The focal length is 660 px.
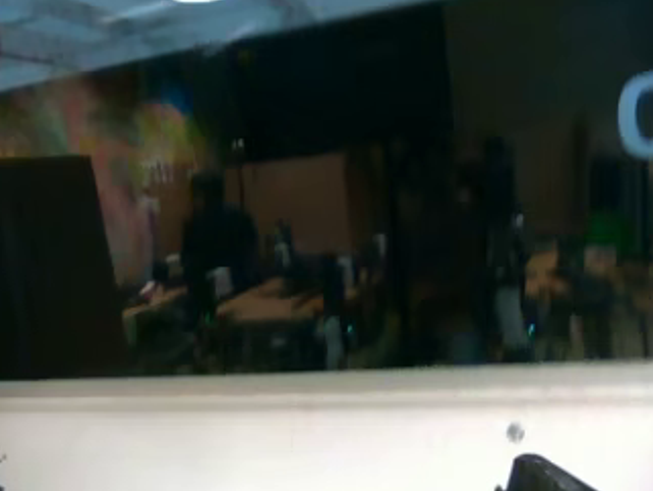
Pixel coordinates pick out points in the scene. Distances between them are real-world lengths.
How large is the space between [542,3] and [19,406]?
860 millimetres

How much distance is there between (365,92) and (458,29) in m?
0.14

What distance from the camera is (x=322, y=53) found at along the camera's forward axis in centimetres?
85.5

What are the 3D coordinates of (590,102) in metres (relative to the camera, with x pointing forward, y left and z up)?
(0.750, -0.284, 0.155)

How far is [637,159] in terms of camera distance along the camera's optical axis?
744 mm

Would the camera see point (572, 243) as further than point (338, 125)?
No

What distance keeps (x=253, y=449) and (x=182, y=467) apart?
0.358ft

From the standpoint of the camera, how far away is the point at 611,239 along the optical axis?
76.9 cm

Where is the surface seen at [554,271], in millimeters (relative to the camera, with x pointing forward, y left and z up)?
(799, -261, -30)

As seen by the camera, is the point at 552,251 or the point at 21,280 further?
the point at 21,280

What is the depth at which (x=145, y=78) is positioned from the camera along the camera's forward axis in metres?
0.93

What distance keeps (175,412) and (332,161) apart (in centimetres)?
38.8

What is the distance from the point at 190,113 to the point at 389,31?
29.4 centimetres

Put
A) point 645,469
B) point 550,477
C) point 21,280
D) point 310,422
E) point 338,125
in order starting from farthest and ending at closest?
point 21,280
point 338,125
point 310,422
point 645,469
point 550,477

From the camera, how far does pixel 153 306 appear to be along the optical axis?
0.97 m

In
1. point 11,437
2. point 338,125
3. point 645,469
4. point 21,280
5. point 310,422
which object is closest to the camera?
point 645,469

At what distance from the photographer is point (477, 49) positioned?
780mm

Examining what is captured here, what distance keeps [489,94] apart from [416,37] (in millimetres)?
118

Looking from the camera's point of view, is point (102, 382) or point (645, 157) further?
point (102, 382)

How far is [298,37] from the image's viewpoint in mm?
858

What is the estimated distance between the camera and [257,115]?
0.89 meters

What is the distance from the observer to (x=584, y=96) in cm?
75.1

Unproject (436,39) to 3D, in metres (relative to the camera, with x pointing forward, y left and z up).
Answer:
(0.817, -0.130, 0.249)
